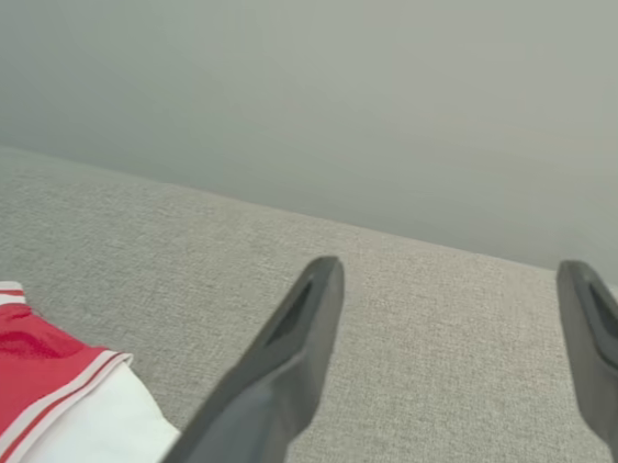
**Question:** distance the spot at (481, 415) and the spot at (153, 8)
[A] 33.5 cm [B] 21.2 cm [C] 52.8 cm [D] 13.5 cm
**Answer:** C

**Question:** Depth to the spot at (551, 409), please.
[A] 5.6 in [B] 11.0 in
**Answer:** B

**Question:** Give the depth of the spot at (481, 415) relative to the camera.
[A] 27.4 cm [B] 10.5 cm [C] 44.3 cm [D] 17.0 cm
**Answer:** A

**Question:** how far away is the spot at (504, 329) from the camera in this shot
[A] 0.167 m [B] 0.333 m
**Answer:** B

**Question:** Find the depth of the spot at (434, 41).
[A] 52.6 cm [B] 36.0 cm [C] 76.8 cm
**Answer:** A

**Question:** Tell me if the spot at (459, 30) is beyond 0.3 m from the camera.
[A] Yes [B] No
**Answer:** A

